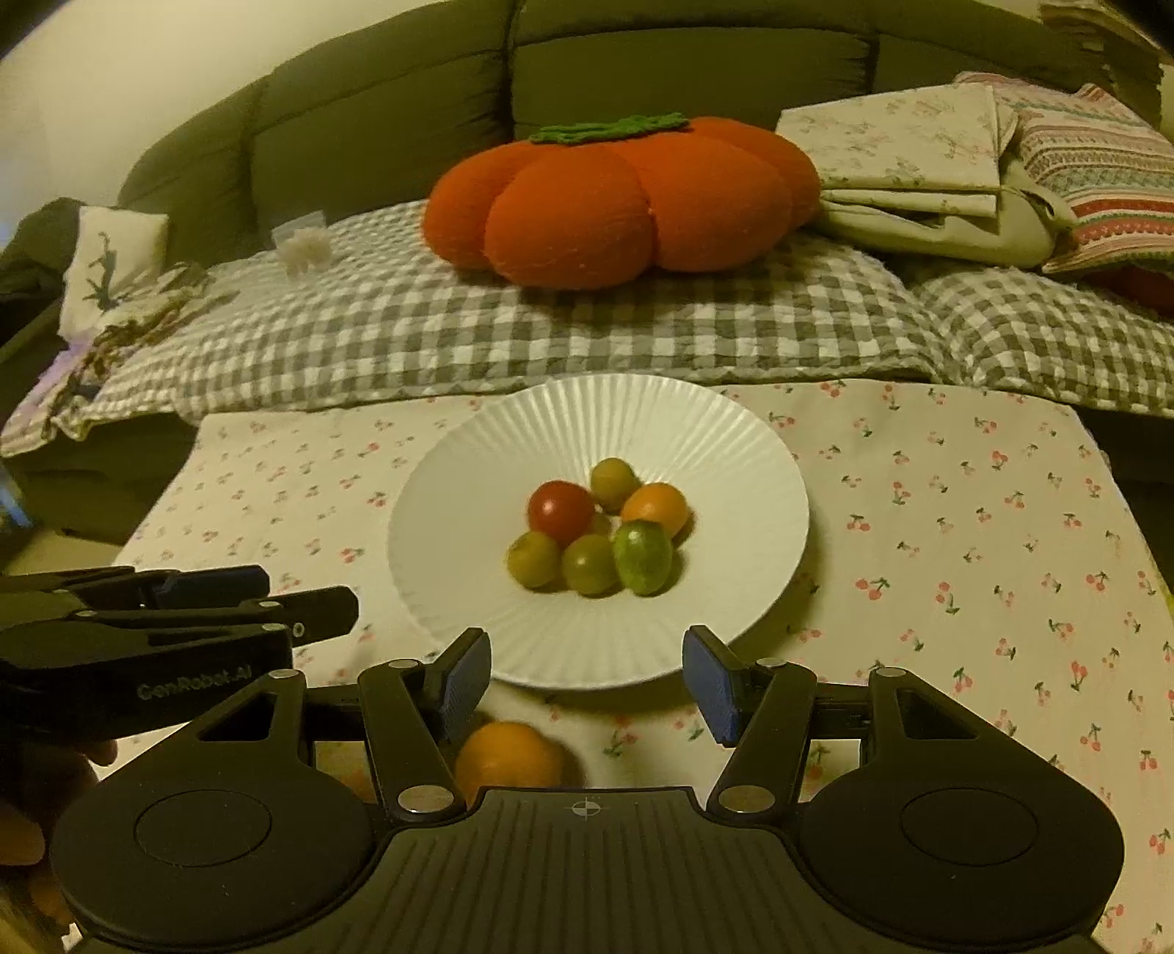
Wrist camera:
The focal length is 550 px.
Do you know how wide the white ribbed plate located at (513,470) is? Use m. -> about 0.205 m
Where along the depth axis is the white ribbed plate located at (513,470), counting from the camera? Use m. -> about 0.320 m
Tell me how far into the scene the orange pumpkin cushion located at (624,199) sits, measured from the camera. Use m. -> about 0.339 m
distance camera the orange fruit located at (506,756)
Use m. -> about 0.188 m
